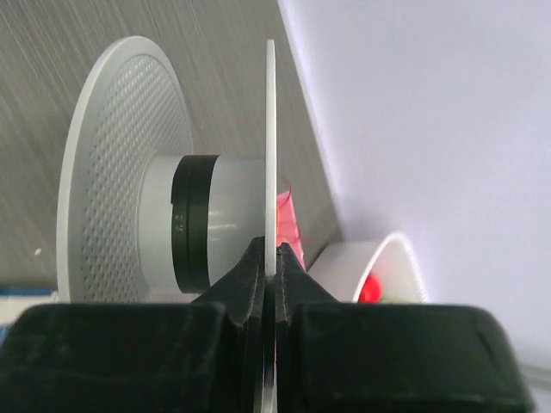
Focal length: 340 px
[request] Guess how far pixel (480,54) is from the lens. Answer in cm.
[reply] Estimated at 49.8 cm.
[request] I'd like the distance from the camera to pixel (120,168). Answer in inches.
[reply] The camera is 5.9 in from pixel (120,168).
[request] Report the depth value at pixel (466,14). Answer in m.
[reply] Around 0.489 m.
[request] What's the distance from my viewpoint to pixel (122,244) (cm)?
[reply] Roughly 15.2 cm.
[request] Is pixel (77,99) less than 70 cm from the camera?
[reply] yes
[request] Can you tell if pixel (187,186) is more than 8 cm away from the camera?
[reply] yes
